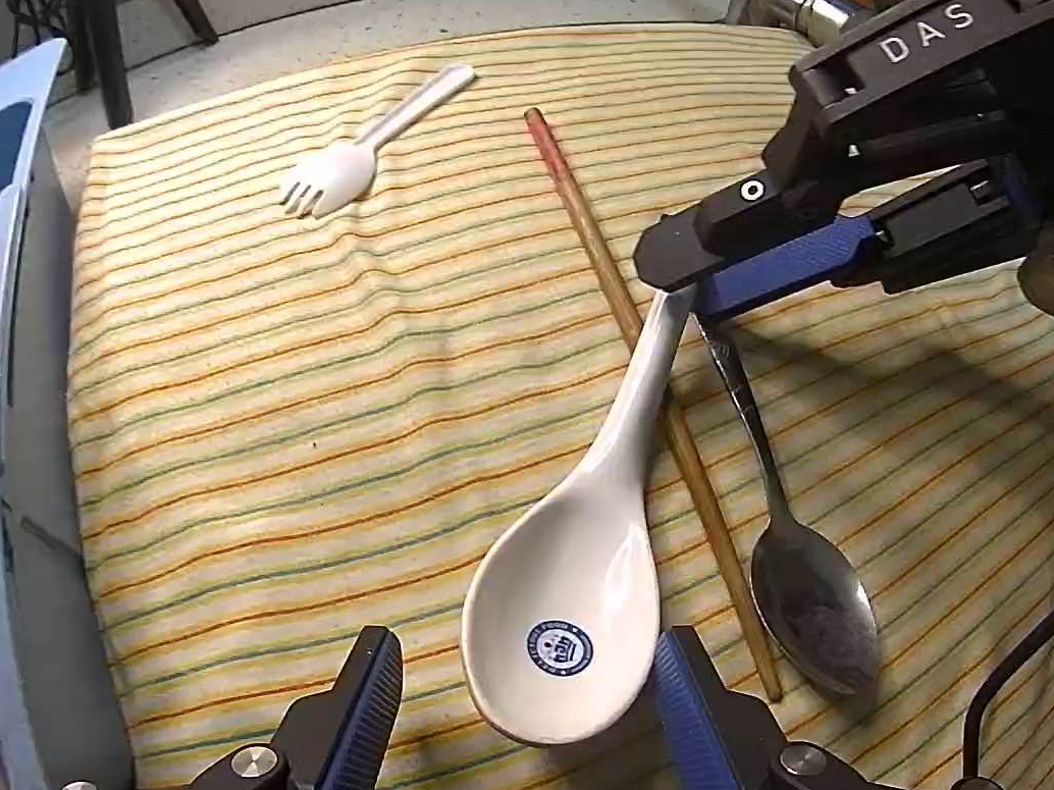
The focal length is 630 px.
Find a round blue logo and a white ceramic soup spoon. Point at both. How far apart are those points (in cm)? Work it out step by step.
Round blue logo: pixel (559, 647), depth ~ 12.9 cm
White ceramic soup spoon: pixel (577, 576), depth ~ 14.0 cm
Gap across the image ~ 1.4 cm
Depth gap = 14.0 - 12.9 = 1.1 cm
Distance = sqrt(gap across the image**2 + depth gap**2) = sqrt(1.4**2 + 1.1**2) = 1.8 cm
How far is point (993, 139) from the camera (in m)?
0.094
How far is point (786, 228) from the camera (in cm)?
13.1
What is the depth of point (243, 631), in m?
0.133
